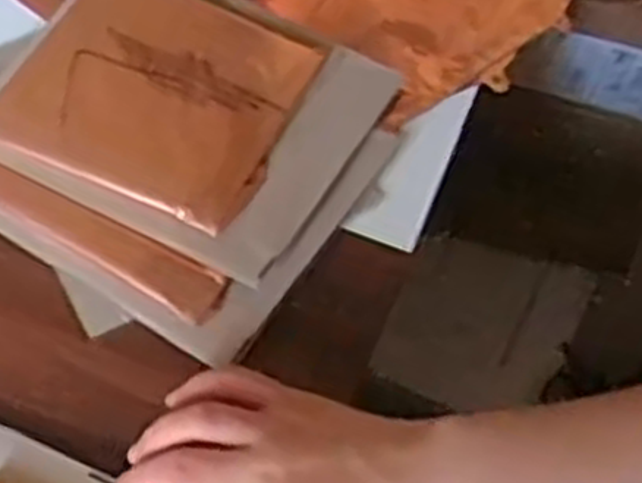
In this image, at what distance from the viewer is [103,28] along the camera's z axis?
582 millimetres

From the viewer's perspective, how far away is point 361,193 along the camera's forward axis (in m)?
0.55

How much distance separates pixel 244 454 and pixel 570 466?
141 mm

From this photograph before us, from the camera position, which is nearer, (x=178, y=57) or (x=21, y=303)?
(x=21, y=303)

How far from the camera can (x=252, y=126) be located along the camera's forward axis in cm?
55.0

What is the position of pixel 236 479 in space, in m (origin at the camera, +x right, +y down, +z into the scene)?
(-0.034, 0.096, 0.426)

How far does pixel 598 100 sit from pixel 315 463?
0.51m

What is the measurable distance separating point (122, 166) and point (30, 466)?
0.540 ft

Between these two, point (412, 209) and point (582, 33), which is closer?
point (412, 209)

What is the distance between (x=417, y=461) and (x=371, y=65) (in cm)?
24.3

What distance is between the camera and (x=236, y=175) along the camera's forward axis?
53.9cm

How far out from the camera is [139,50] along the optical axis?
577 mm

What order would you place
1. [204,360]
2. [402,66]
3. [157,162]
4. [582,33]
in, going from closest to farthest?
[204,360]
[157,162]
[402,66]
[582,33]

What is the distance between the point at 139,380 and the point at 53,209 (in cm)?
10.6

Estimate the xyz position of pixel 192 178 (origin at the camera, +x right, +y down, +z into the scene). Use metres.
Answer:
(-0.067, -0.033, 0.540)

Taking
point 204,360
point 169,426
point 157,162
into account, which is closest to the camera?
point 169,426

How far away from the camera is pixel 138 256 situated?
1.691ft

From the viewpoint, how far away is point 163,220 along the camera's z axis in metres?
0.52

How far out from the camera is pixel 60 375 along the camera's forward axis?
0.49 m

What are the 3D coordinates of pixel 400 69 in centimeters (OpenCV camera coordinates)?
(4.7, -10.0, 60.8)

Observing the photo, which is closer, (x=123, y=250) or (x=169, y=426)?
(x=169, y=426)

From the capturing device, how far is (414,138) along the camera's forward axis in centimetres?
58.3

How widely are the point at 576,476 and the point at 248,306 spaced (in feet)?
0.54
